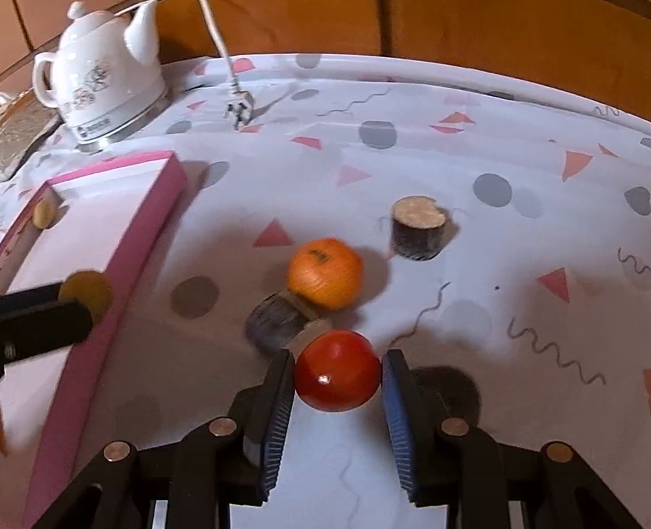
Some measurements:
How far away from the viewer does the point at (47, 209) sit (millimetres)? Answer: Roughly 272 millimetres.
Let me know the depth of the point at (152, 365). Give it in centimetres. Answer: I'd say 17.8 centimetres.
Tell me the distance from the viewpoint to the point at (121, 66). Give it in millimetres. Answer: About 323 millimetres from the camera.
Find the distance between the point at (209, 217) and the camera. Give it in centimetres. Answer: It's about 24.6 centimetres away.
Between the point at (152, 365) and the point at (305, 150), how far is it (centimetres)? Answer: Somewhere around 19.5 centimetres.
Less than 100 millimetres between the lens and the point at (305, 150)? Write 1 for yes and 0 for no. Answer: 0
